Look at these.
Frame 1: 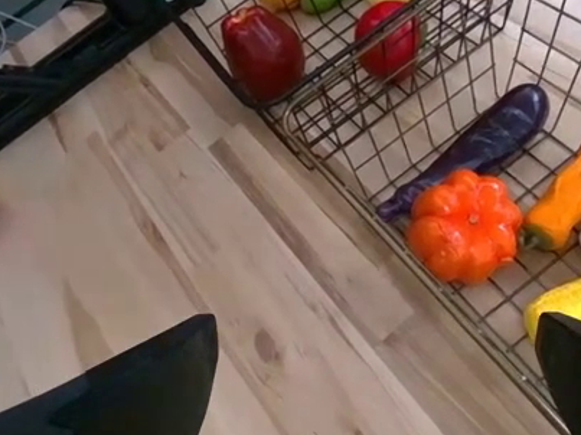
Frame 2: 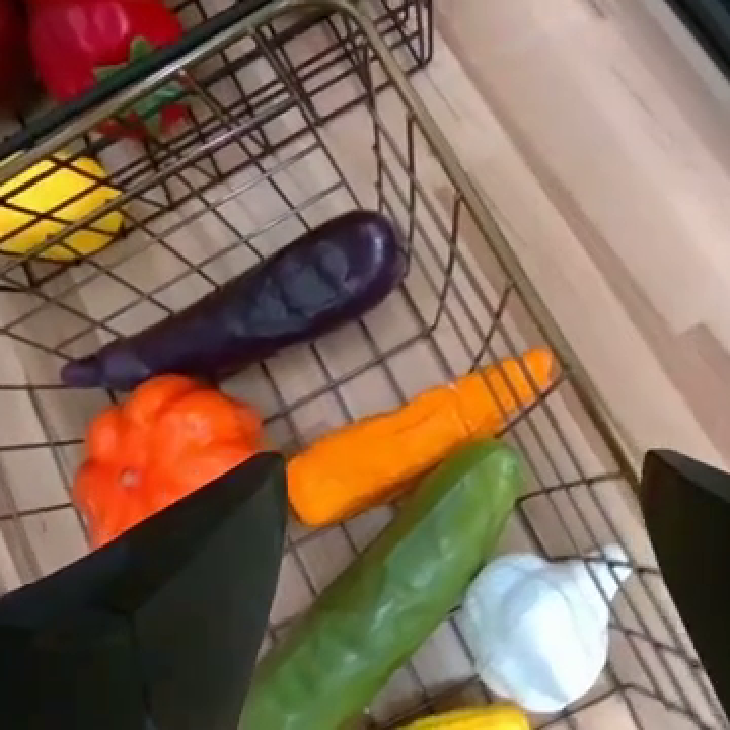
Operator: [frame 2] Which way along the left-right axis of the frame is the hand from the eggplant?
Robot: right
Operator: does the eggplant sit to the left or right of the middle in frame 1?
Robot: right
